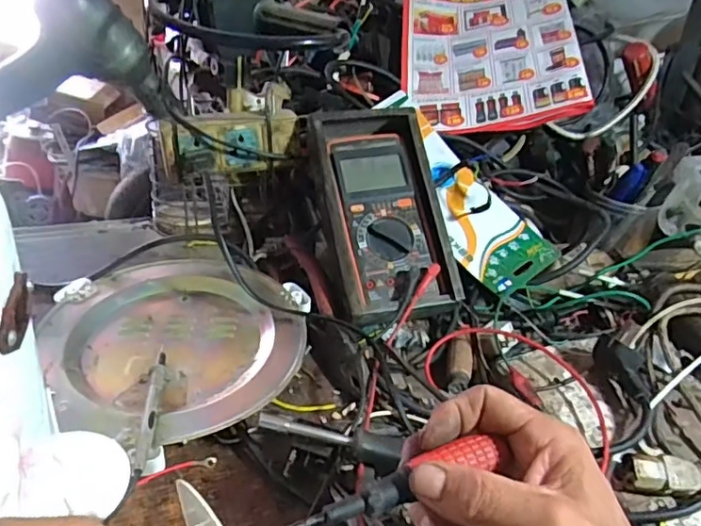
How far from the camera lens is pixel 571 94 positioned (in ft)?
2.05

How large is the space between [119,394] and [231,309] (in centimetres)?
12.1

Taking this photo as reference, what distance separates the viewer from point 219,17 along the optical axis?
514mm

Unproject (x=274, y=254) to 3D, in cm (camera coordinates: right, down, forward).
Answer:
(-7.9, -0.8, 58.5)

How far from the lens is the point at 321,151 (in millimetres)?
536

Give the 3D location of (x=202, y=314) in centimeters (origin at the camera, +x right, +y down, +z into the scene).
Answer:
(-13.0, 4.5, 49.5)

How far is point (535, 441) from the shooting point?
276 millimetres

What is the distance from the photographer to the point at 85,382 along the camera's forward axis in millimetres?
418

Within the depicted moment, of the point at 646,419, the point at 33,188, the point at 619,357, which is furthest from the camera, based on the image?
the point at 33,188

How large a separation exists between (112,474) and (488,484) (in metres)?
0.22

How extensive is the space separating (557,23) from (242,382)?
59.9 centimetres

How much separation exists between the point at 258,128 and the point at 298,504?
347 millimetres

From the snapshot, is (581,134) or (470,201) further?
(581,134)

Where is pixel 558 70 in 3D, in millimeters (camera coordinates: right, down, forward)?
(244, -227, 663)

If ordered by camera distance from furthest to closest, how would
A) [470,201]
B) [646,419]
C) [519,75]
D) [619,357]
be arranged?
[519,75] → [470,201] → [619,357] → [646,419]

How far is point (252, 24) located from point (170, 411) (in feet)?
1.18

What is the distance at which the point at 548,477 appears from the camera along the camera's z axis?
0.27 metres

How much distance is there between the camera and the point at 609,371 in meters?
0.46

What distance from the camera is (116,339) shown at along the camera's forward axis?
1.507 ft

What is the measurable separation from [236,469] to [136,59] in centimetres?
36.9

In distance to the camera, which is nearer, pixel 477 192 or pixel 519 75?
pixel 477 192

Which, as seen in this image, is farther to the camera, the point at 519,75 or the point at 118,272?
the point at 519,75

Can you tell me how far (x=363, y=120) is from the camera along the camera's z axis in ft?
1.91
